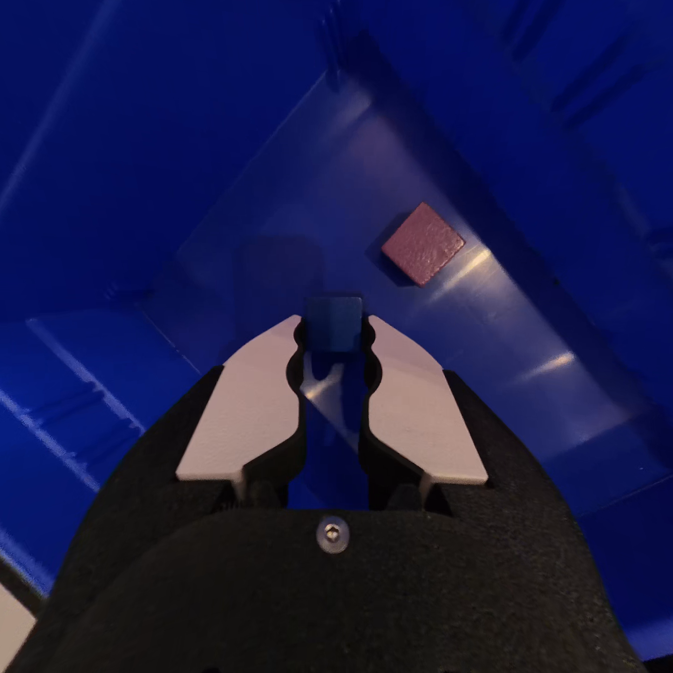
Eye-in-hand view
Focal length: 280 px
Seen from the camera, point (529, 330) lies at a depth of 141 millimeters.
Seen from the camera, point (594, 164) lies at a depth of 81 millimeters.
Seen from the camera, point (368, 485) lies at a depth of 177 millimeters.
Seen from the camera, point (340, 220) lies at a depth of 143 millimeters.
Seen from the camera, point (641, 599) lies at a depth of 123 millimeters.
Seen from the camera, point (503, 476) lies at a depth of 63 millimeters.
